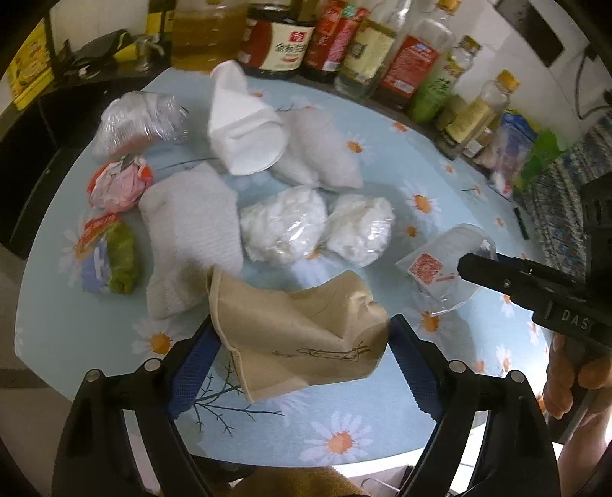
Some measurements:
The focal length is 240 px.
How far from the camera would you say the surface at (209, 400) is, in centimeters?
Roughly 12.2 cm.
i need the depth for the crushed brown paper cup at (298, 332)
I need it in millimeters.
About 83 mm.
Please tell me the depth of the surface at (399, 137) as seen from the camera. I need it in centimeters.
29.7 cm or so.
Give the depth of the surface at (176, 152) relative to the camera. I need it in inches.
The camera is 7.1 in from the surface at (176, 152).
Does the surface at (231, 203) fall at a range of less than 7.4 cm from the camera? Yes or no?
No.
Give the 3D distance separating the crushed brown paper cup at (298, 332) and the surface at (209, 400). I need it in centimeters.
I get 9.6 cm.
